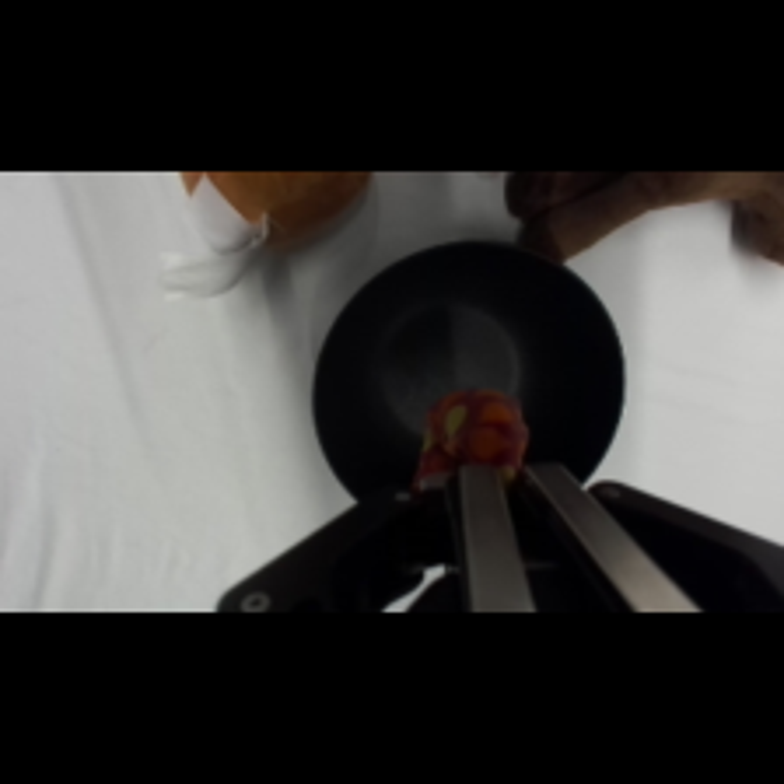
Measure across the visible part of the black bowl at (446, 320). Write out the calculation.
Real size ≈ 16.9 cm
Opposite edges: (317, 375), (620, 355)
Size in pixels = √((620 - 317)² + (375 - 355)²) = 304 px
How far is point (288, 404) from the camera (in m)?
0.291
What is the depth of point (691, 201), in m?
0.228
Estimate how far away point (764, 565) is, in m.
0.080
